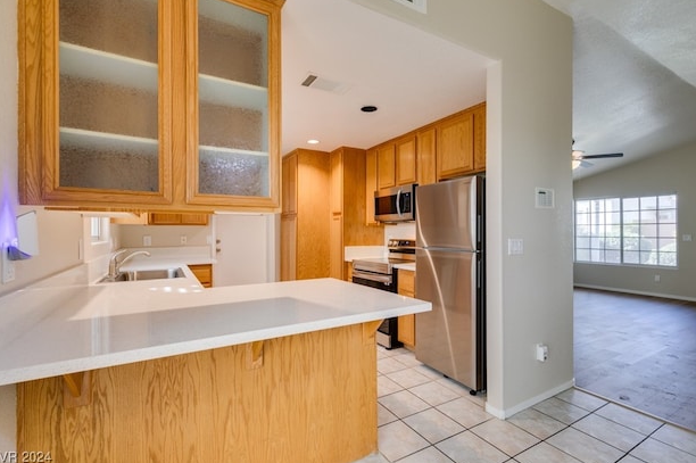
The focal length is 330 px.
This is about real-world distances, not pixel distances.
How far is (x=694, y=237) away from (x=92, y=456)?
838 centimetres

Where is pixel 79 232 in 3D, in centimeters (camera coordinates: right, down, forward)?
(-177, 1, 222)

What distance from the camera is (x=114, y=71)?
4.42 feet

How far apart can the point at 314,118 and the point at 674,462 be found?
11.5ft

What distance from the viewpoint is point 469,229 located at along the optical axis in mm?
2543

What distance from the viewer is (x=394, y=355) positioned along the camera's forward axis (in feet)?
11.2

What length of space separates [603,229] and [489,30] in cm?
687

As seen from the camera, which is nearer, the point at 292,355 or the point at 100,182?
the point at 100,182

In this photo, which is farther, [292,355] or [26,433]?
[292,355]

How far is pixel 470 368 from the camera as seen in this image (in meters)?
2.57

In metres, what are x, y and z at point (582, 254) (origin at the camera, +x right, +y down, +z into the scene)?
(5.32, 0.51, 7.50)

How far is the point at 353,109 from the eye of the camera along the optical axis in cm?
307

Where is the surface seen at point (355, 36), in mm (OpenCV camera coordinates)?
(44, -1129, 1926)

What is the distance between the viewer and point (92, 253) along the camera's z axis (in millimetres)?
2605

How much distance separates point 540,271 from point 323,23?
2223mm

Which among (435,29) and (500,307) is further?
(500,307)

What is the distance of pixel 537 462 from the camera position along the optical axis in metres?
1.79

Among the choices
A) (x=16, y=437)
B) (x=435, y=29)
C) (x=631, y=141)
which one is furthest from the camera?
(x=631, y=141)

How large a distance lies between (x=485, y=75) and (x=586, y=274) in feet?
22.5

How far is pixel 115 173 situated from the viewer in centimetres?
135

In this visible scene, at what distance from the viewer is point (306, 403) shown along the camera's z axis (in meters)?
1.65

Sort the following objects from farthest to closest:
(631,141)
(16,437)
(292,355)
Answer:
1. (631,141)
2. (292,355)
3. (16,437)

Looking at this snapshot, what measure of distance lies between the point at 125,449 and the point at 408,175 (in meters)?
3.17
